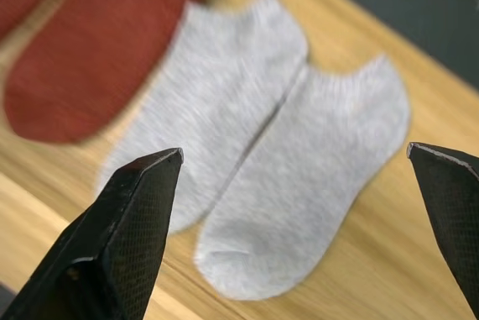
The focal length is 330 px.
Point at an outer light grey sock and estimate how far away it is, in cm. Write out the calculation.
Position in the image: (338, 127)
Opposite edges: (229, 298), (384, 57)
Apparent size = √((384 − 229)² + (298 − 57)²) = 287 px
Physical size ≈ 19.9 cm
Depth = focal length × physical size / apparent size = 330 × 19.9 / 287 = 22.9 cm
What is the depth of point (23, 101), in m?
0.217
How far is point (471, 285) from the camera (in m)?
0.073
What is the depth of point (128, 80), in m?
0.231
